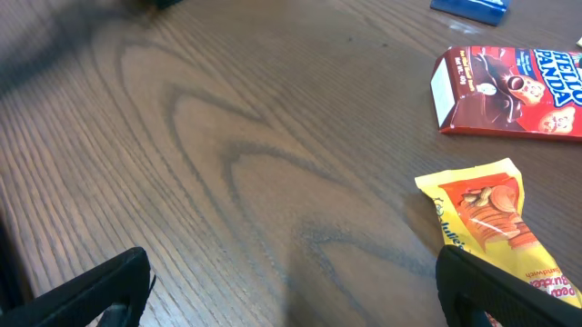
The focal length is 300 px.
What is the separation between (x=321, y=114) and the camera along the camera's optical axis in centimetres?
26.4

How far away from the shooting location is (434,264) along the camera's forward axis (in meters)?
0.19

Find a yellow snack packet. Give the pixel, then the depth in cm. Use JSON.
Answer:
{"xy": [486, 218], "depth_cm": 17.4}

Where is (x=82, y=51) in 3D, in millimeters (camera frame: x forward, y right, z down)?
(327, -231, -124)

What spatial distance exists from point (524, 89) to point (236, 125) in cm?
22.3

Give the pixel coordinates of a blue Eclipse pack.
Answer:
[468,7]

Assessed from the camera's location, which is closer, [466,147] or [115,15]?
[466,147]

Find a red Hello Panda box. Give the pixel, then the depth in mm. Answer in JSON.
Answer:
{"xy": [509, 91], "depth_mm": 211}

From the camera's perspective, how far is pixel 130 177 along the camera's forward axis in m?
0.23

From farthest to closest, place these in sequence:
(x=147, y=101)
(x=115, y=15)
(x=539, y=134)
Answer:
(x=115, y=15), (x=147, y=101), (x=539, y=134)

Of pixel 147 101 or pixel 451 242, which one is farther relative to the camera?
pixel 147 101

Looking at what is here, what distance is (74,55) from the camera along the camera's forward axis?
1.058 ft

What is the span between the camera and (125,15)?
364 mm

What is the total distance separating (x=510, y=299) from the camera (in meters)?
0.06

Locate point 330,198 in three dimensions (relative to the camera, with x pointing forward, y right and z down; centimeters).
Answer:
(21.9, 3.1, 2.7)

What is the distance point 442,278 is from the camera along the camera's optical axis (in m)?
0.09

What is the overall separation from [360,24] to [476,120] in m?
0.18

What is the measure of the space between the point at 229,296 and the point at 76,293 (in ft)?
0.43

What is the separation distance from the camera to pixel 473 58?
0.753 feet
